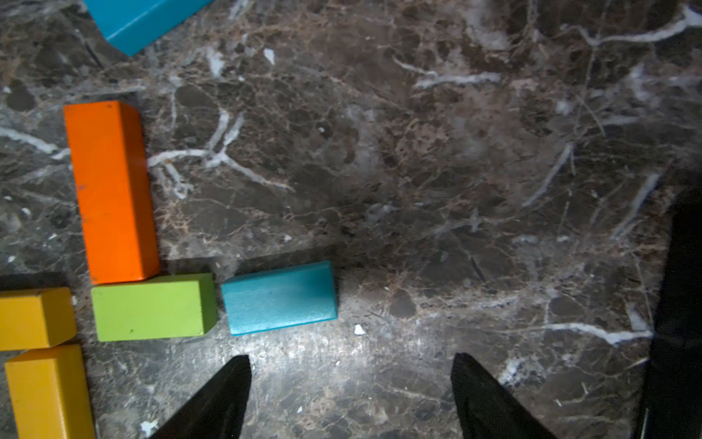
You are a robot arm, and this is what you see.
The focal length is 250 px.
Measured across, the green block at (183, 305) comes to 3.2 centimeters.
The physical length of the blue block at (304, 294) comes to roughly 6.1 centimeters.
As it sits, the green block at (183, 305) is 1.5 centimeters tall.
